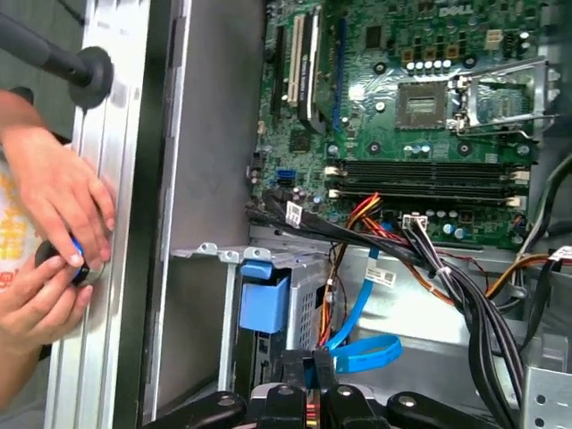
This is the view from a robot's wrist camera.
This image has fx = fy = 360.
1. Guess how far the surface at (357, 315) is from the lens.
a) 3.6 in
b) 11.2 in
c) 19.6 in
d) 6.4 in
b
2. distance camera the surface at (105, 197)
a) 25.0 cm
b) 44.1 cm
b
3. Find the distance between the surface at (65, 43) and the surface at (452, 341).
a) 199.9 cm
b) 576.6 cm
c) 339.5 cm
a
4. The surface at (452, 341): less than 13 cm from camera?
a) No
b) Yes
a
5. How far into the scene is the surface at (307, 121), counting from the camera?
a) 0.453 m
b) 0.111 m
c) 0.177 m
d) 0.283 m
d
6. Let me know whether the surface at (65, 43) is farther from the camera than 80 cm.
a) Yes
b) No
a
